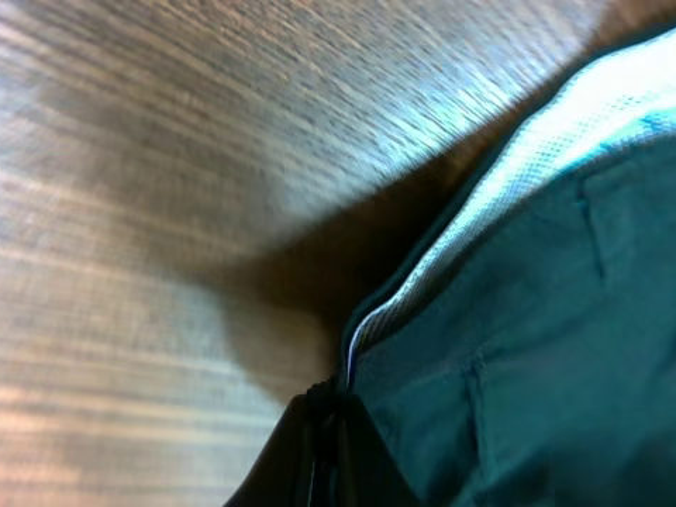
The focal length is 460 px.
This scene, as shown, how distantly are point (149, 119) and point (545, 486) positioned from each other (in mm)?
226

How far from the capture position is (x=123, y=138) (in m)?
0.07

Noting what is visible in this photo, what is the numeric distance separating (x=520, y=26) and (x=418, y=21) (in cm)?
2.2

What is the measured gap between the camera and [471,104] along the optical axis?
92mm

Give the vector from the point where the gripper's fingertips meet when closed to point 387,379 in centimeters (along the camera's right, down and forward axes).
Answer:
(1.6, 0.1, 3.1)

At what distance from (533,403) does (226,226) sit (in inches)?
5.33

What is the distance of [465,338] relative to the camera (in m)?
0.13

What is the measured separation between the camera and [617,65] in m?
0.10

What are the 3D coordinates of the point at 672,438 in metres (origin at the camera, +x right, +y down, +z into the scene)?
(0.176, 0.097, 0.240)

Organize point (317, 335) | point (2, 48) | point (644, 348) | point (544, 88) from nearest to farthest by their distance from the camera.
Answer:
point (2, 48), point (544, 88), point (317, 335), point (644, 348)

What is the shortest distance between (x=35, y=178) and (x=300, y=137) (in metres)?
0.04

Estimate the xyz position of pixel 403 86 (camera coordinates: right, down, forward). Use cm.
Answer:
(1.2, -3.1, 8.4)

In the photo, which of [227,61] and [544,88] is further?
[544,88]

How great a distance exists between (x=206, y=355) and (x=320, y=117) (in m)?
0.06

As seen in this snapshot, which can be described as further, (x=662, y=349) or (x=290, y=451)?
(x=662, y=349)

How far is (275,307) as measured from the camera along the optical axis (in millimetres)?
106

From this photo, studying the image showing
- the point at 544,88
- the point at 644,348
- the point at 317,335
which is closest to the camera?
the point at 544,88

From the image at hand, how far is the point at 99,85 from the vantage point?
65 millimetres

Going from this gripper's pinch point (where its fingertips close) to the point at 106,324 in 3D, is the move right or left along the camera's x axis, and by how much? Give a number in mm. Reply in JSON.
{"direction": "left", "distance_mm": 44}

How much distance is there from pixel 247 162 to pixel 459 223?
0.174ft

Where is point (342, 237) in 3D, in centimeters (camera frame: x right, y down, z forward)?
(0.1, -0.4, 10.1)

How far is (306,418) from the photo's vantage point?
3.15 inches

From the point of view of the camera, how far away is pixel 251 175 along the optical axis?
3.27 inches

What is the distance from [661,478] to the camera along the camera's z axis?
25.5cm

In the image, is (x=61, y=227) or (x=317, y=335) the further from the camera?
(x=317, y=335)

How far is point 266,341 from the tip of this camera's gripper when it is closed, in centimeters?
2.6

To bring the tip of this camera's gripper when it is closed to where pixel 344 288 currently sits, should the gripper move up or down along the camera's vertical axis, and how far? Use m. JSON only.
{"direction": "up", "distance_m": 0.026}
